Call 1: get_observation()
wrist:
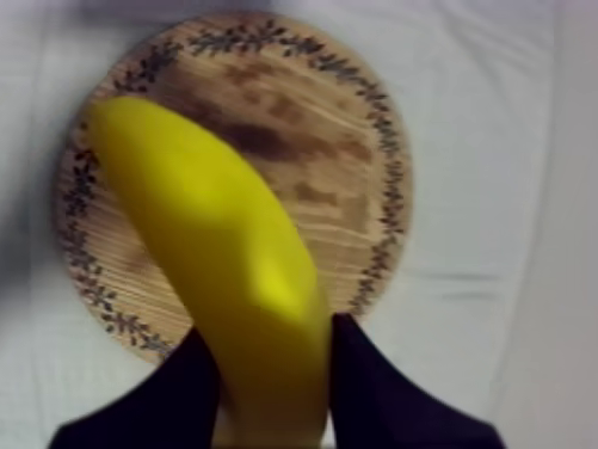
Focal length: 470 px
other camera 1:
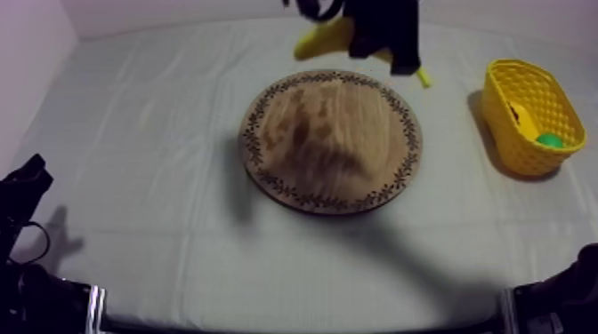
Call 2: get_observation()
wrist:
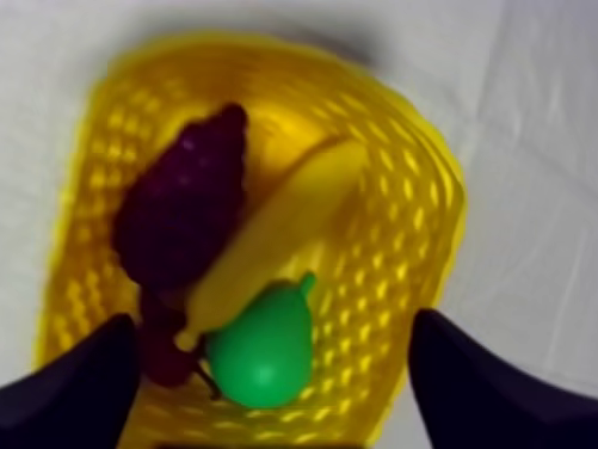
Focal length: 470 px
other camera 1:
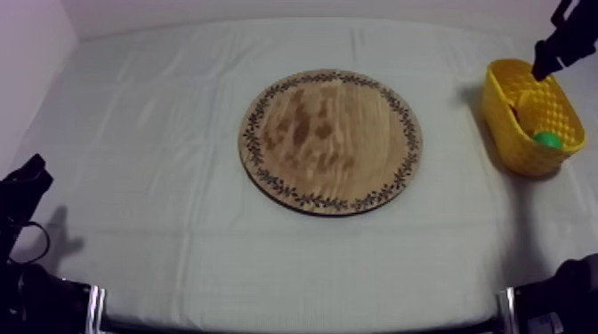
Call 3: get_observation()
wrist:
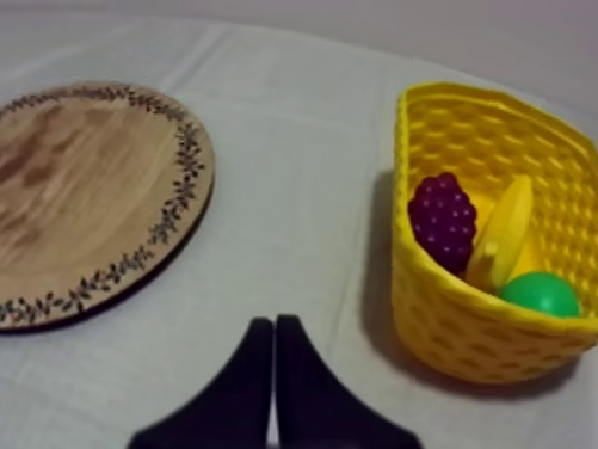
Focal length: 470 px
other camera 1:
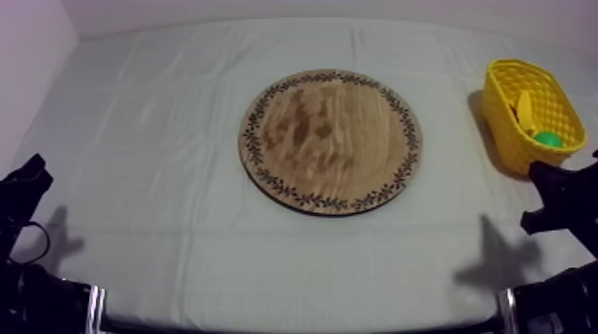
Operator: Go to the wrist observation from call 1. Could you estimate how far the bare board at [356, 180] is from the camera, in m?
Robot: 0.401
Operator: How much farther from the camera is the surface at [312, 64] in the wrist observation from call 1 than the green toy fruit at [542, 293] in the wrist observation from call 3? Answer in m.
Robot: 0.094
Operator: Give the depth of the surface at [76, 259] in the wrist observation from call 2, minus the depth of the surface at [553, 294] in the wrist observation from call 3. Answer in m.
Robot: -0.080
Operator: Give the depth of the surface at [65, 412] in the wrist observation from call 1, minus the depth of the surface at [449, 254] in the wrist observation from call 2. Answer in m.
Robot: 0.127
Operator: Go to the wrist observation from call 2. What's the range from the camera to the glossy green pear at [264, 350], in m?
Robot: 0.252
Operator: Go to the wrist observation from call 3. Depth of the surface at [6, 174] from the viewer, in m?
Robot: 0.366
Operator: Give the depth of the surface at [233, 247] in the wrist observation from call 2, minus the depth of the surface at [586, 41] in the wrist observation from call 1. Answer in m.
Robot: -0.196
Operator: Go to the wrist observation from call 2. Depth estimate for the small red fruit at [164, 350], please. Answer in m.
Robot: 0.248
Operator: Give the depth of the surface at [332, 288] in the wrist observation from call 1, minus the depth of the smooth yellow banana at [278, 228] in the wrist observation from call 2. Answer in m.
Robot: 0.148
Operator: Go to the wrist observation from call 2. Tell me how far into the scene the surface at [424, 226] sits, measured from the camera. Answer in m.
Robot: 0.233
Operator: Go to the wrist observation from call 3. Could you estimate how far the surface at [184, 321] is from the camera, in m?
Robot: 0.295
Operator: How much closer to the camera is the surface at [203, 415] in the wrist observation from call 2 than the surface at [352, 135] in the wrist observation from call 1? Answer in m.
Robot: 0.133
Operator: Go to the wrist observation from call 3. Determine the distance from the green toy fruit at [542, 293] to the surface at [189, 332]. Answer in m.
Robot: 0.230
